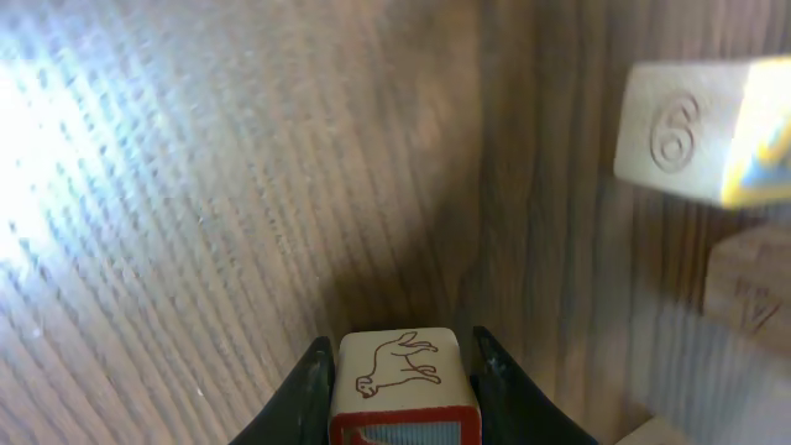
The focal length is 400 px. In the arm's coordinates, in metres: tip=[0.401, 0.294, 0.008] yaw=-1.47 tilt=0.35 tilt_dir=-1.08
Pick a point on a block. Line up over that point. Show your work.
Block: at (404, 402)
Going straight down, the gripper lands at: (390, 367)
Offset right in the picture ≈ -0.004 m
Offset up in the picture ≈ 0.007 m (as if seen from straight overhead; perspective puts the point's pixel below the landing spot)
Picture right, in the arm's axes = (cos(yaw), sin(yaw)) = (cos(-1.47), sin(-1.47)) = (0.101, -0.995)
Picture up, in the arm's axes = (-sin(yaw), cos(yaw)) = (0.995, 0.101)
Move = offset right × picture right + offset up × picture up = -0.004 × (0.101, -0.995) + 0.007 × (0.995, 0.101) = (0.007, 0.005) m
Target = tip + move = (0.401, 0.294) + (0.007, 0.005) = (0.408, 0.299) m
Distance to move = √(0.007² + 0.005²) = 0.009 m
Already lined up (within 0.02 m)? 0.009 < 0.02, so yes
